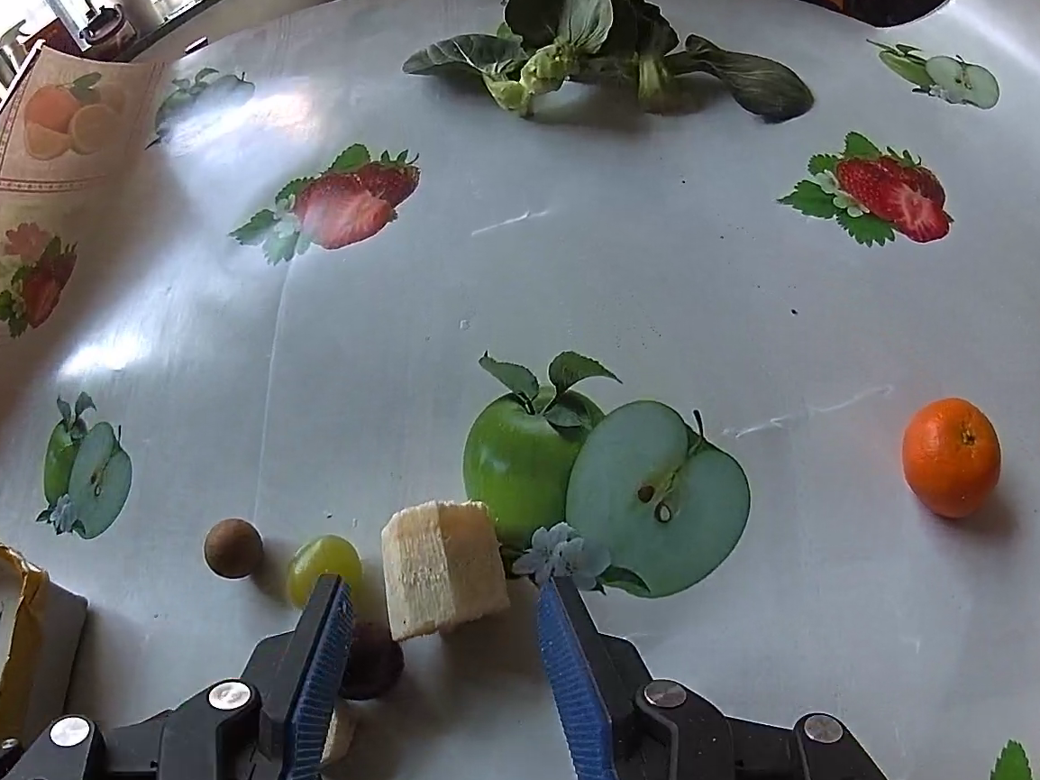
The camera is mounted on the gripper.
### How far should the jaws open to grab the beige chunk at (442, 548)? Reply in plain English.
The real width of the beige chunk at (442, 548) is roughly 0.032 m.

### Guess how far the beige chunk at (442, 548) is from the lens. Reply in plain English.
Along the camera's viewing axis, the beige chunk at (442, 548) is 0.143 m out.

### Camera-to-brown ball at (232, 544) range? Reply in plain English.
The brown ball at (232, 544) is at a depth of 0.181 m.

